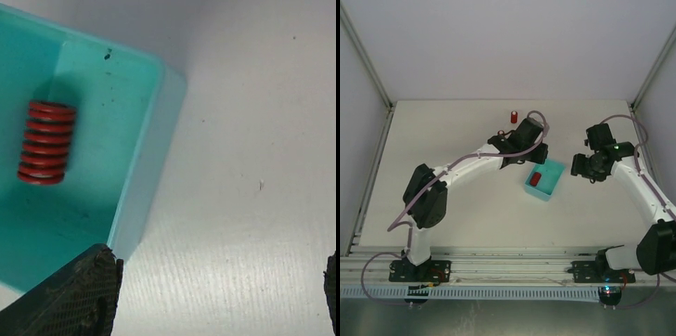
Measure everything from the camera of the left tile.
Need depth of the red coil spring at pixel (49, 142) from the camera.
236 mm, roughly.

Need the red coil spring at pixel (49, 142)'s length.
I make the red coil spring at pixel (49, 142) about 55 mm.

